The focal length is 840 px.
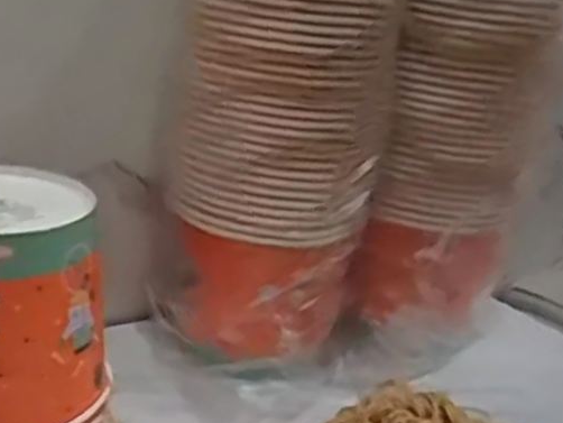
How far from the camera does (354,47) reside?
61.9 cm

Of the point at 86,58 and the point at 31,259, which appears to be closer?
the point at 31,259

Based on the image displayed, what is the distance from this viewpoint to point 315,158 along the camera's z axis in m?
0.643

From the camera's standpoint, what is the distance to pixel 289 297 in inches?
27.15

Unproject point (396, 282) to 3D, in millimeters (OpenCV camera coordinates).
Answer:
(101, 62, 758)

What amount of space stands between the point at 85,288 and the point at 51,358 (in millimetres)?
48

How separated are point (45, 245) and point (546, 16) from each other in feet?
1.411

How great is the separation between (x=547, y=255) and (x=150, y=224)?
0.781 m

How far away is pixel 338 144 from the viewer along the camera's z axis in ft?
2.079

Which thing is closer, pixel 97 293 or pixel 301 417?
pixel 97 293

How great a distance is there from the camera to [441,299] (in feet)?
2.486

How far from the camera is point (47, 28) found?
757 millimetres

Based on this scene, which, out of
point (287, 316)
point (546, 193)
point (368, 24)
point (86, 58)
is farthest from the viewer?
point (546, 193)

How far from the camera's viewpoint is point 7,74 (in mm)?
771

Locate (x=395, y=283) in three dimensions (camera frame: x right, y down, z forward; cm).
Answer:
(10.0, 6.3, 75.8)

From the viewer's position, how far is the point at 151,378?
2.284ft

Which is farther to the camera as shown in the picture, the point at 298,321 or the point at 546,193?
the point at 546,193

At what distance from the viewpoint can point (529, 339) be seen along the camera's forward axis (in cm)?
85.8

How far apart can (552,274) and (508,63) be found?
2.393 ft

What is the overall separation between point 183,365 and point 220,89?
0.760ft

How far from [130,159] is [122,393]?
22.2 cm

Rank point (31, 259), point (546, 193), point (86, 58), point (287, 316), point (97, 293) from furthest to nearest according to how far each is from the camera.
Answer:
1. point (546, 193)
2. point (86, 58)
3. point (287, 316)
4. point (97, 293)
5. point (31, 259)

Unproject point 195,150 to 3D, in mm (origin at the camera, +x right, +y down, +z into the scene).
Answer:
(-68, -48, 661)
